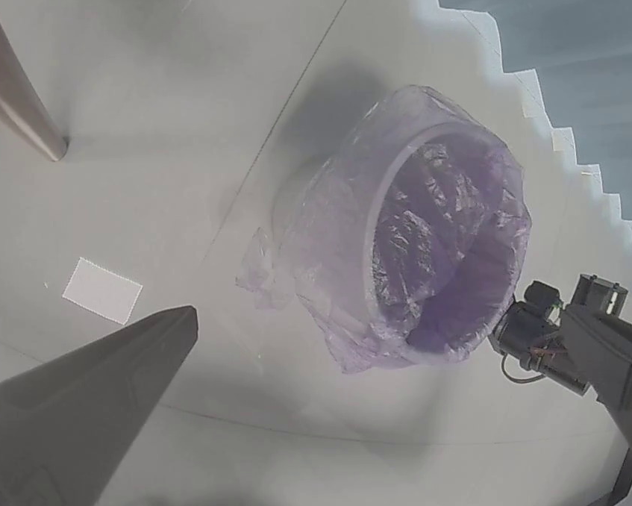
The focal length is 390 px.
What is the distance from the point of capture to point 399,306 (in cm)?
31.0

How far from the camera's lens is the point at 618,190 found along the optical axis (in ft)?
3.043

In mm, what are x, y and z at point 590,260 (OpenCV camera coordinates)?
(815, 70, 1023)

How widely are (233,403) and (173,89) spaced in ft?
1.319

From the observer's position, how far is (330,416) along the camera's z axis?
2.005 feet

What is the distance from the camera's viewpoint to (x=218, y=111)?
44.9 centimetres

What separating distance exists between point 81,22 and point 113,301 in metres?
0.313

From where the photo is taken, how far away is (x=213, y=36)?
0.423 metres

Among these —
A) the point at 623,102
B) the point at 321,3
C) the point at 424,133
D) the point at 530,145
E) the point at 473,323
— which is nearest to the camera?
the point at 424,133

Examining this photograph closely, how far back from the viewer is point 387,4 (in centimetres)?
52.9

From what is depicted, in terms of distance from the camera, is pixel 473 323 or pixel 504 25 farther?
pixel 504 25

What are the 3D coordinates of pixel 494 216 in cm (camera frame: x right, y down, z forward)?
(19.0, -3.2, 39.2)

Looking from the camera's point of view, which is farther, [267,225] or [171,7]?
[267,225]

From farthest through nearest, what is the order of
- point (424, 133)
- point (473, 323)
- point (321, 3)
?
point (321, 3), point (473, 323), point (424, 133)

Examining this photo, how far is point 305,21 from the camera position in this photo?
1.554 ft

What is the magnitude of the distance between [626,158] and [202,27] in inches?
37.73

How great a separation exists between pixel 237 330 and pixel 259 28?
1.283 ft

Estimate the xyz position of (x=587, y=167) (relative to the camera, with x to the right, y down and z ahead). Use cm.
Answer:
(77.8, -20.2, 93.6)

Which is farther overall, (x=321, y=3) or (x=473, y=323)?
(x=321, y=3)

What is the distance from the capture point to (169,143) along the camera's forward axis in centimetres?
43.1

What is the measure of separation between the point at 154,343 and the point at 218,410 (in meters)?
0.477

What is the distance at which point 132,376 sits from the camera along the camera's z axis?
82 mm

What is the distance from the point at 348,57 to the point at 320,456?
615 mm
